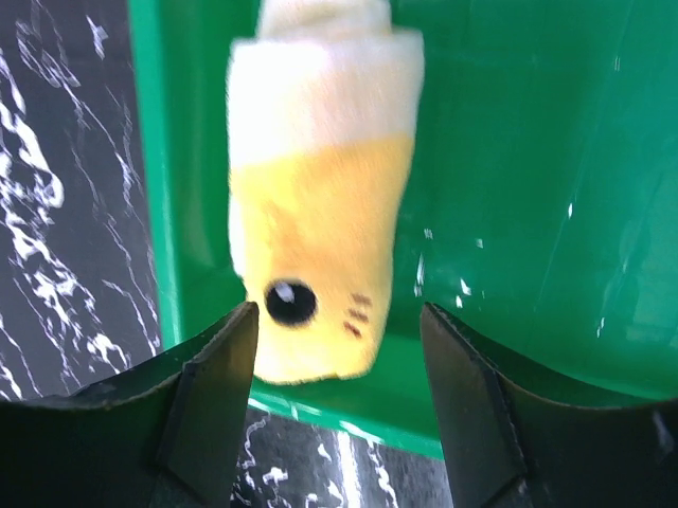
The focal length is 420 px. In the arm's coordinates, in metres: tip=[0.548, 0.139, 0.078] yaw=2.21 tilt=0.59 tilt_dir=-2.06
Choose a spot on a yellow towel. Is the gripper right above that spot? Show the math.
Yellow towel: pixel (323, 90)
Where the gripper would land: (342, 305)
Gap right in the picture ≈ -0.001 m
Gap up in the picture ≈ 0.074 m
Picture right, in the arm's axes = (cos(yaw), sin(yaw)) = (cos(2.21), sin(2.21)) = (-0.597, 0.803)
Picture up, in the arm's axes = (-sin(yaw), cos(yaw)) = (-0.803, -0.597)
Move = gap right × picture right + gap up × picture up = -0.001 × (-0.597, 0.803) + 0.074 × (-0.803, -0.597) = (-0.059, -0.045) m
Goal = tip + move = (0.548, 0.139) + (-0.059, -0.045) = (0.489, 0.094) m
Distance to move = √((-0.059)² + (-0.045)²) = 0.074 m
Lined up (within 0.02 m)? 0.074 ≥ 0.02, so no
